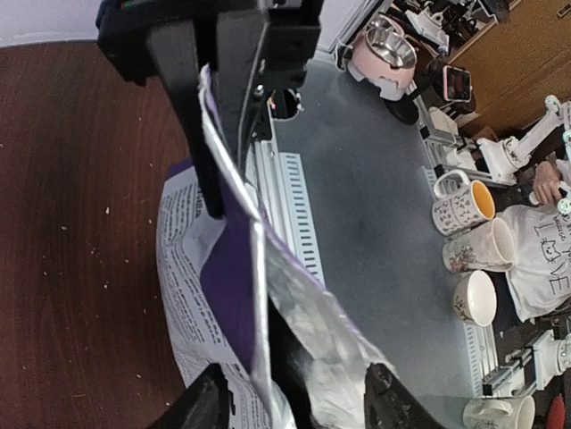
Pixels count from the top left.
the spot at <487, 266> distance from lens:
20.3in.
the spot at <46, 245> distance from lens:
12.2in.
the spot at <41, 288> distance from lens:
11.4in.
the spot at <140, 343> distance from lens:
12.9in.
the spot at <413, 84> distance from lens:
27.6in.
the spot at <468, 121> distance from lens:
85.7in.
